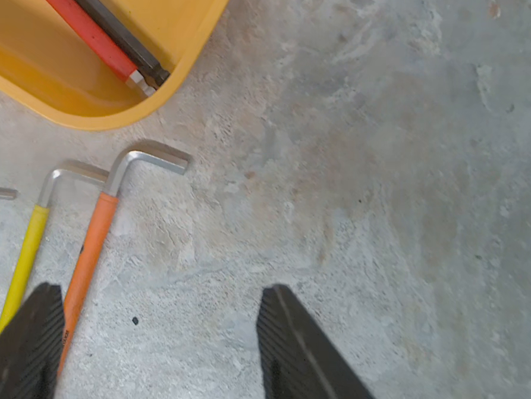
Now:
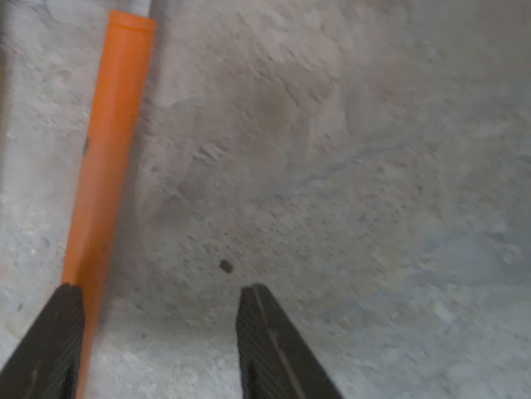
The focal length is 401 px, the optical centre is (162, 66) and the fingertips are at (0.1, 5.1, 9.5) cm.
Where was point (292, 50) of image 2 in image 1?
[173, 218]
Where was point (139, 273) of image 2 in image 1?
[94, 318]
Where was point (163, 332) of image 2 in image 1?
[101, 354]
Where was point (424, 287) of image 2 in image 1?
[228, 348]
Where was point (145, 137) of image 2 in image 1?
[106, 248]
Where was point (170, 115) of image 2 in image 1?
[118, 240]
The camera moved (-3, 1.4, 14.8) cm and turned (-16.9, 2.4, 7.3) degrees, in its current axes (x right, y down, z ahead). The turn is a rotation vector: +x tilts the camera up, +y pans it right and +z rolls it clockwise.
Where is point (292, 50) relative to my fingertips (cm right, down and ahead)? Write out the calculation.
Same point in image 1: (173, 218)
Lens distortion: small
Corrected for the turn = (173, 218) rotated by (16.9, -2.4, -7.3) degrees = (167, 92)
Shift in x = 167 - 292 = -125 px
Pixels from centre = 167 - 162 = 5 px
Depth = (focal length * move right - pixels from centre * move ahead) / shift = (401 * (-3) - 5 * 14.8) / (-125) = (-1203 - 74) / (-125) = -1277 / (-125) = 10.2 cm
Right of the camera = (x - centre x) * depth / focal length = (292 - 162) * 10.2 / 401 = 3.3 cm
Down from the camera = (y - centre y) * depth / focal length = (50 - 66) * 10.2 / 401 = -0.4 cm
From the fingertips = (right, down, depth) - fingertips = (3.3, -0.4, 10.2) - (0.1, 5.1, 9.5) = (3.2, -5.5, 0.7) cm
Would the fingertips close on that exact spot? no
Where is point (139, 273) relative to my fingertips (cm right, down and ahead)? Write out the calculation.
Same point in image 1: (94, 318)
Lens distortion: small, but non-square pixels can throw off triangulation
Depth: about 11.0 cm
Right of the camera: about -0.6 cm
Down from the camera: about 5.3 cm
From the fingertips = (right, down, depth) - fingertips = (-0.6, 5.3, 11.0) - (0.1, 5.1, 9.5) = (-0.7, 0.2, 1.5) cm
Would the fingertips close on that exact spot? maybe
